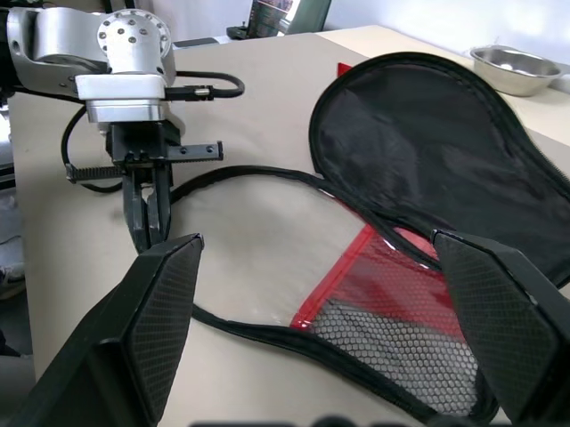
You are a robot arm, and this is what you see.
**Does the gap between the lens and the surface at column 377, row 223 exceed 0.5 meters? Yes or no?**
no

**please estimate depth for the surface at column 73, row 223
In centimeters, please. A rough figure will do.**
The distance between the lens and the surface at column 73, row 223 is 31 centimeters.

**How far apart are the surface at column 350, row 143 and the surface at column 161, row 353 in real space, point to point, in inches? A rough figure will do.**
The direct distance between the surface at column 350, row 143 and the surface at column 161, row 353 works out to 13 inches.

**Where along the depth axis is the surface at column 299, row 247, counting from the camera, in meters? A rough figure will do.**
Looking through the camera, the surface at column 299, row 247 is about 0.31 meters away.

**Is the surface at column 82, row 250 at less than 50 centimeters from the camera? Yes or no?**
yes

